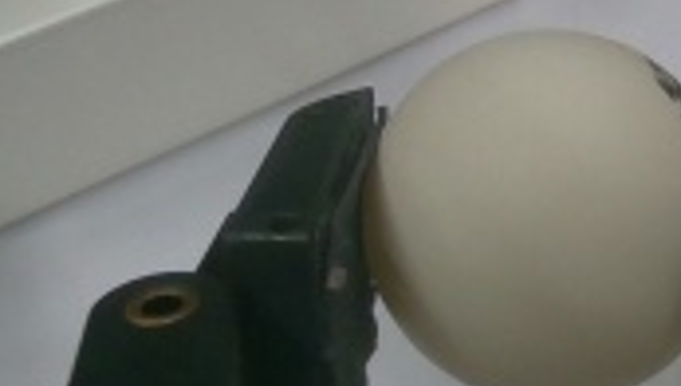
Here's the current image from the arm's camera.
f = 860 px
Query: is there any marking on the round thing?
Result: yes, there's a small dark mark near its upper right edge.
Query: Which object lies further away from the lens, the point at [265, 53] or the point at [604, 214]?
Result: the point at [265, 53]
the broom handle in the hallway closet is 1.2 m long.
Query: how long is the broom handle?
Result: the broom handle is 1.2 m long.
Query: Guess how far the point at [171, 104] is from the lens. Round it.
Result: ~0.32 m
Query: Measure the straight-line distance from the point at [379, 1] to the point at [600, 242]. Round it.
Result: ~0.27 m
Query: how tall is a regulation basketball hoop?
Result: 10 feet, about 3.05 m
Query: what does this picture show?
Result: it's a close-up of a dark gripper part up against a cream-white ball on a pale surface.
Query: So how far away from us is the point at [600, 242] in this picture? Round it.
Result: ~0.08 m
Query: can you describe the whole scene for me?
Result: a pale, cream-colored ball sits on the right, touching a dark gripper part that comes up from the bottom left. behind them is a plain whitish surface, with a pale flat-sided object across the top left. the picture is a bit blurry and dimly lit.
